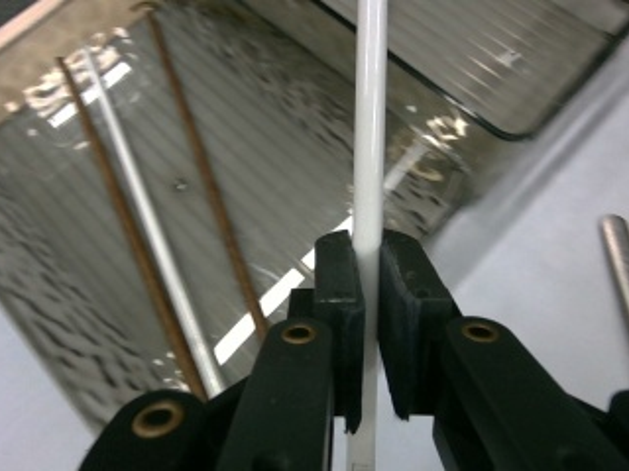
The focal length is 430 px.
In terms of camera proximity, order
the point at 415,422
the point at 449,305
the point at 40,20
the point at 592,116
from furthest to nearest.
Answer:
1. the point at 40,20
2. the point at 592,116
3. the point at 415,422
4. the point at 449,305

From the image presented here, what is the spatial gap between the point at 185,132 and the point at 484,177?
17.1 cm

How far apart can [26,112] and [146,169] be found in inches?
3.72

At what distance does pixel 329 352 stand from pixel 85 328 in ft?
0.55

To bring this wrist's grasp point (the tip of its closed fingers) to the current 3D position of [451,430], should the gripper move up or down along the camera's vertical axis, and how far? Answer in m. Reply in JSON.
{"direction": "down", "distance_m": 0.024}

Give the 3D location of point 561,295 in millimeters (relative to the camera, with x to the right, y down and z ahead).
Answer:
(125, 30, 211)

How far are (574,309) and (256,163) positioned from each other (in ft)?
0.61

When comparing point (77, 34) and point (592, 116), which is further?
point (77, 34)

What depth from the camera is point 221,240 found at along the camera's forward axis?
9.22 inches

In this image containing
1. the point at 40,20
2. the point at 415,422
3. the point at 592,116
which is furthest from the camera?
the point at 40,20

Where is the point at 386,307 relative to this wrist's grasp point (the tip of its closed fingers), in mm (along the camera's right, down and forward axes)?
(2, 8, -21)

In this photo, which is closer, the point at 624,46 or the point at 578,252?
the point at 578,252

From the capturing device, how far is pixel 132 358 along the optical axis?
0.707ft

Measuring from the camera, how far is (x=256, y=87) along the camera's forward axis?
26.2 cm

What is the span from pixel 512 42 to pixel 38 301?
0.946 feet

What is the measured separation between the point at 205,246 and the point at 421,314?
17.8 cm

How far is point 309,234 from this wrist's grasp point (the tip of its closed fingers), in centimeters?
11.9

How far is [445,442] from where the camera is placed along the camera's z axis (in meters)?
0.07

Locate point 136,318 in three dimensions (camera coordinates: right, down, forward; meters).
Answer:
(-0.093, 0.044, 0.225)

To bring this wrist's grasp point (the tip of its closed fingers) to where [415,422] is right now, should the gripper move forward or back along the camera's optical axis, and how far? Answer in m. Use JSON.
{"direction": "forward", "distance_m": 0.087}

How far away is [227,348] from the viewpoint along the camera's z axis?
21.5 centimetres

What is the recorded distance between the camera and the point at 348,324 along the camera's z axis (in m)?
0.08

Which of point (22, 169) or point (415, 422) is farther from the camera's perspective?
point (22, 169)

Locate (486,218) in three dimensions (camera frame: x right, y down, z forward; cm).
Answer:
(9.3, -0.9, 22.6)

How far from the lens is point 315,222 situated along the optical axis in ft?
0.77

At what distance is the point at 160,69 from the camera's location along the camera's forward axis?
0.898ft

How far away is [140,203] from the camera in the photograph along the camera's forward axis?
0.799 ft
